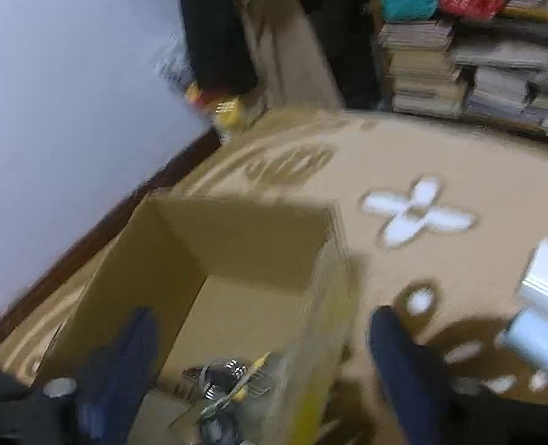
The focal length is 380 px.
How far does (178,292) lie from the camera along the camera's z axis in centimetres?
30.2

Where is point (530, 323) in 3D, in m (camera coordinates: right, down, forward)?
(0.175, 0.069, 0.205)

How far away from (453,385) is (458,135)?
40.4 centimetres

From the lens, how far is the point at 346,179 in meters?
0.397

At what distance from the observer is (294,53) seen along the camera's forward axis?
100.6 centimetres

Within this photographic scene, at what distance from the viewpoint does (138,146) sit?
116.6 centimetres

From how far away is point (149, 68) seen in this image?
107.8cm

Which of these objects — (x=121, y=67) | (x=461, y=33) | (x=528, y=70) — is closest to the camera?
(x=528, y=70)

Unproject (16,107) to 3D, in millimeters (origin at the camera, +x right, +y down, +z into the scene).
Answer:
(-723, -321, 838)

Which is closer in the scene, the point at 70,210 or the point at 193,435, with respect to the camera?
the point at 193,435

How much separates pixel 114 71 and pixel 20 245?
2.027 ft

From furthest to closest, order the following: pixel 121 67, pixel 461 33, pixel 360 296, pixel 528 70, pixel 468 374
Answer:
pixel 121 67 > pixel 461 33 > pixel 528 70 > pixel 360 296 > pixel 468 374

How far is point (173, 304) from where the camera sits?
0.973 feet

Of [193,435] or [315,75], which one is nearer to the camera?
[193,435]

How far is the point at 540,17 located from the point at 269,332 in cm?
91.9

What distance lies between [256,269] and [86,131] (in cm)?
96.5

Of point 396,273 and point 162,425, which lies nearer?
point 162,425

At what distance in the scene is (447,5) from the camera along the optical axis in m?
0.705

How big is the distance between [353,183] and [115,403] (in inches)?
13.64

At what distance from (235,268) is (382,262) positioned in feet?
0.400

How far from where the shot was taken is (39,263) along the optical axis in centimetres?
103.8

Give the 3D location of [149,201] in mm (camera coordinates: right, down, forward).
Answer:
(-91, -15, 265)

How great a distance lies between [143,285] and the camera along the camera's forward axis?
0.265m
